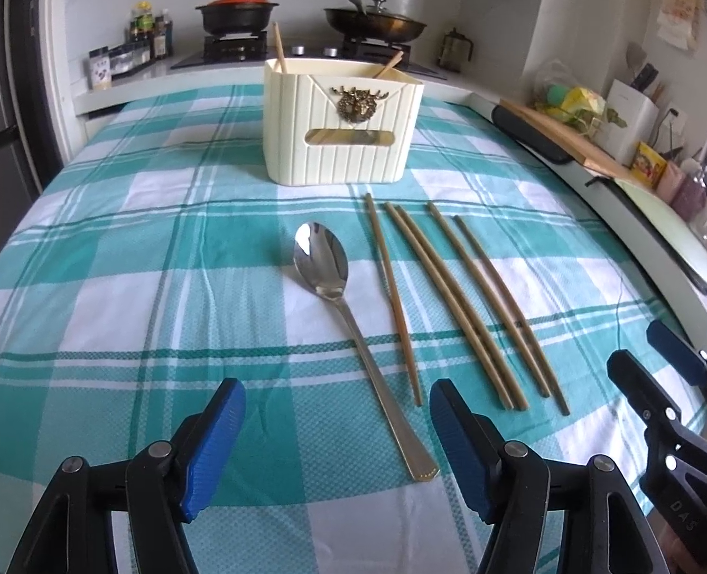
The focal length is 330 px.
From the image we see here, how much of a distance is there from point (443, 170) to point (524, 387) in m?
0.323

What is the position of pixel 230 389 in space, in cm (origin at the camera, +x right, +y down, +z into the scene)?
(-4.1, 3.4, 10.0)

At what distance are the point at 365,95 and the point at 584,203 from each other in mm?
460

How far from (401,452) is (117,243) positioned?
29.2cm

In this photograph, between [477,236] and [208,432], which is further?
[477,236]

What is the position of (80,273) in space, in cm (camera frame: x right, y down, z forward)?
(-23.9, -1.5, 21.3)

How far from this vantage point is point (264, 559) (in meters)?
0.113

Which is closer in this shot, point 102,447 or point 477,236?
point 102,447

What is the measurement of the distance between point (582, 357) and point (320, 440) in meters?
0.236

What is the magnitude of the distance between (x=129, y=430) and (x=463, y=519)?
0.198 meters

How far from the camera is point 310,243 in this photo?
0.808 feet

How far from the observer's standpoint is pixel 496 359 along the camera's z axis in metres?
0.217

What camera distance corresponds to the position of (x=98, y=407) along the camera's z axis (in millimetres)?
147

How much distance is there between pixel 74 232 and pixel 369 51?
0.929m

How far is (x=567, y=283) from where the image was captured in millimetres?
303

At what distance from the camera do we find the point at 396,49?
2.689ft

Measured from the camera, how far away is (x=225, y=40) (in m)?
0.695

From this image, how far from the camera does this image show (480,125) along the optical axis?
0.662 meters

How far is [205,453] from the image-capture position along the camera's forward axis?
71 mm

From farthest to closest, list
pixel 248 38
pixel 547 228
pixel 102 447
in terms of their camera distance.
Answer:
pixel 248 38 > pixel 547 228 > pixel 102 447

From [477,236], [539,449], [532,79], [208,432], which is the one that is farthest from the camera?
[532,79]

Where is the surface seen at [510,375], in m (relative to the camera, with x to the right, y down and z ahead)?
(0.113, 0.061, 0.207)
